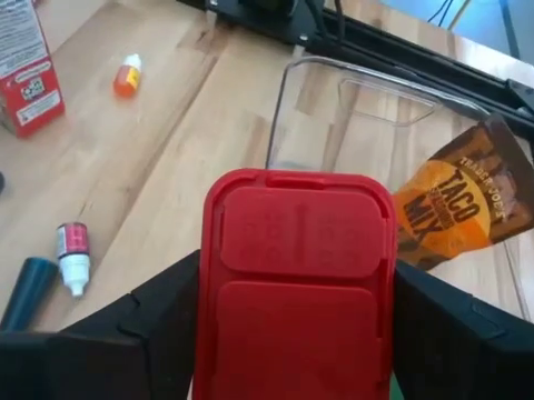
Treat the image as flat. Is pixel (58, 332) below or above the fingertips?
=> below
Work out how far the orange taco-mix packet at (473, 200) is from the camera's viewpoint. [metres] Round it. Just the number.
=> 0.24
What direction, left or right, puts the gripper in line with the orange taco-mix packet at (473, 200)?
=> right
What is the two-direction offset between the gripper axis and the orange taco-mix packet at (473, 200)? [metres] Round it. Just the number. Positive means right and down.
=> [0.13, 0.03]
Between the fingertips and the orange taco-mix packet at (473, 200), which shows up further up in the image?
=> the orange taco-mix packet at (473, 200)
